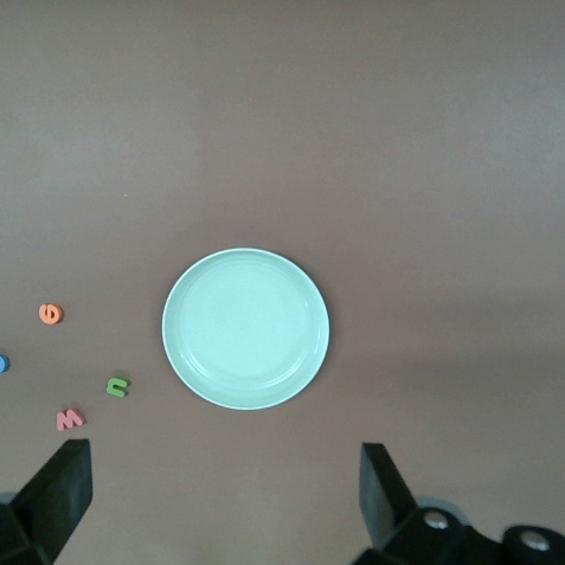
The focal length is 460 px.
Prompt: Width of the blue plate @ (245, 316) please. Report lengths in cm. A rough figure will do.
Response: I'd estimate 20 centimetres.

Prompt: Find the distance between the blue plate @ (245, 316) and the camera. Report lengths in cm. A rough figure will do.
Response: 56 centimetres or so.

